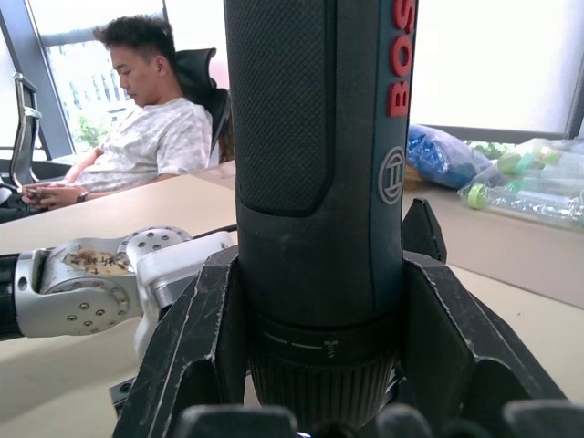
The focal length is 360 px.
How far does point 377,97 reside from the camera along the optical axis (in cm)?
6.1

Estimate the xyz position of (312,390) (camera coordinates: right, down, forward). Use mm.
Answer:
(5, 39, 78)

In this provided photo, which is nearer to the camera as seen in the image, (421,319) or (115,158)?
(421,319)

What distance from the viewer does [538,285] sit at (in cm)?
33.6

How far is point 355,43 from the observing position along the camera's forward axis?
0.189ft

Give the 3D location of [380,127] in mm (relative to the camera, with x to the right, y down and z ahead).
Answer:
(15, -15, 62)

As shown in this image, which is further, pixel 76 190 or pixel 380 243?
pixel 76 190

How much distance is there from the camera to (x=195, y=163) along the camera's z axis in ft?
3.521

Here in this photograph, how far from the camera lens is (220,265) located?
79 mm

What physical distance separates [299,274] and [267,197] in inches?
0.62

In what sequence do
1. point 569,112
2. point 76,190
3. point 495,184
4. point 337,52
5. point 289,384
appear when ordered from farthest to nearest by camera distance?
1. point 76,190
2. point 569,112
3. point 495,184
4. point 289,384
5. point 337,52

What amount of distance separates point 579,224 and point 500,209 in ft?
0.294

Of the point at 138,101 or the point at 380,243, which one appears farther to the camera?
the point at 138,101

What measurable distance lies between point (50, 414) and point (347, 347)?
272mm

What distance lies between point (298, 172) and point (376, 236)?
0.019 meters

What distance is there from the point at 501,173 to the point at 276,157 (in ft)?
1.816

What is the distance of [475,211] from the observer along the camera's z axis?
20.26 inches

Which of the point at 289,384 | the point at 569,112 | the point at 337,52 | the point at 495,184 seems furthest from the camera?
the point at 569,112

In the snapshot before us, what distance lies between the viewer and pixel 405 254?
0.282 feet

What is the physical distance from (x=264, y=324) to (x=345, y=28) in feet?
0.193

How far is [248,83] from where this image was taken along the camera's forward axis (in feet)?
0.213

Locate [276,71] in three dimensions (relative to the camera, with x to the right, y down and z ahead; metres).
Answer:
(-0.002, -0.024, 0.061)

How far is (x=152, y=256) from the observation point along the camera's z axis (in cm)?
17.6
